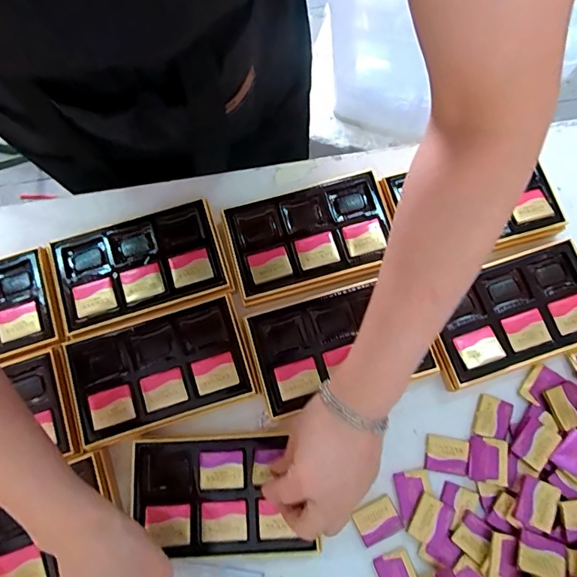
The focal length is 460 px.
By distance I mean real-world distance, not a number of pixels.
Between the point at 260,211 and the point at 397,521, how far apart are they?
326 mm

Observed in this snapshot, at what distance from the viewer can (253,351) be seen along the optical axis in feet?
1.446

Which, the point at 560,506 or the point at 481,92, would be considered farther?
the point at 560,506

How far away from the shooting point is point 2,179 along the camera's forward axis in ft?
4.371

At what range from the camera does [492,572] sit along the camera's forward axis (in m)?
0.393

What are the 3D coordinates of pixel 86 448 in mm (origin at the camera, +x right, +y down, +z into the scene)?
(-185, 146, 419)

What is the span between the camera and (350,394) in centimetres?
33.1

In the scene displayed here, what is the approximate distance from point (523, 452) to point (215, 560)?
11.64 inches

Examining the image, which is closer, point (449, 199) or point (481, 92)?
point (481, 92)

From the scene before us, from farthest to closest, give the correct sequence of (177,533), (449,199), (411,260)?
(177,533)
(411,260)
(449,199)

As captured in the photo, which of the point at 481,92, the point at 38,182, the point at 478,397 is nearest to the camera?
the point at 481,92

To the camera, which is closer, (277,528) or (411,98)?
(277,528)

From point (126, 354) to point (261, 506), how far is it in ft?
0.621

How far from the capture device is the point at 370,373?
1.068 feet

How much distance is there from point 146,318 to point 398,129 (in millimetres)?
781

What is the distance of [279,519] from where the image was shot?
39.7cm

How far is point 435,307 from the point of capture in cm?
29.6

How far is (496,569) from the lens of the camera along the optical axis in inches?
15.46

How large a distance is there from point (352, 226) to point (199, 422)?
0.244 m

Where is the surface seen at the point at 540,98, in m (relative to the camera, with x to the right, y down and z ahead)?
(0.130, -0.098, 0.235)

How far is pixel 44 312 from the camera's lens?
44.9 cm

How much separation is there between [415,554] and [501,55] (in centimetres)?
40.6

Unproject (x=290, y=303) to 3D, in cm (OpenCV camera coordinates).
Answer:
(0.2, 1.5, 45.5)
